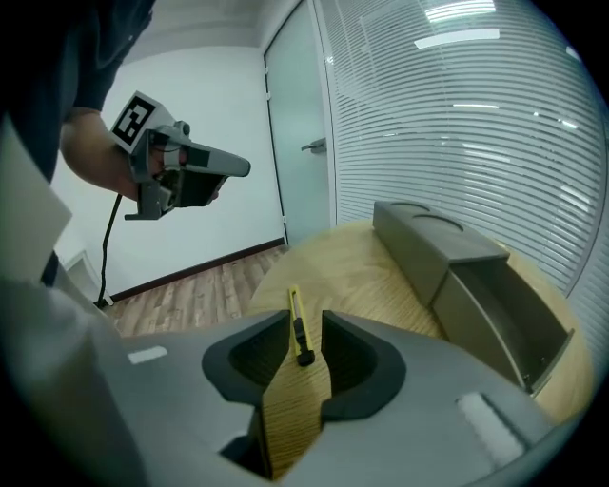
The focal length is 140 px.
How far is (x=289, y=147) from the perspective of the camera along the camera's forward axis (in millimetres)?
1135

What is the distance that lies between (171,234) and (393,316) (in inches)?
74.27

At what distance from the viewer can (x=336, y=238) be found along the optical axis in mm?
318

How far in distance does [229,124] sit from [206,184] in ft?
5.296

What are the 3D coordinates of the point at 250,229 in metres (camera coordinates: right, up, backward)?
(-0.669, 0.143, -1.690)

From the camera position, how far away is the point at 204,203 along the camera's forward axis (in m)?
0.195

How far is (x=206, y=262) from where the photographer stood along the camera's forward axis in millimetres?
1504

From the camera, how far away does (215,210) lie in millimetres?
1393

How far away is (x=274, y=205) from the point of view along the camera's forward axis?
5.677ft

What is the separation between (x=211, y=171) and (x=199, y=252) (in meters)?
1.726

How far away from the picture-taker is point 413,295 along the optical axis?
151 mm

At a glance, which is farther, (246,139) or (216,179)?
(246,139)

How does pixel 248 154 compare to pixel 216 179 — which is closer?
pixel 216 179

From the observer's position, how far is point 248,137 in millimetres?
1287

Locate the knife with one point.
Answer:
(297, 321)

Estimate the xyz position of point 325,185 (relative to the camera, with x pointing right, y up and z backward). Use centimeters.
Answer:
(13.5, 37.3, -90.7)

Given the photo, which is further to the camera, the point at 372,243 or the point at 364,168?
the point at 364,168

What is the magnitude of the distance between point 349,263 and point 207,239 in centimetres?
170.2
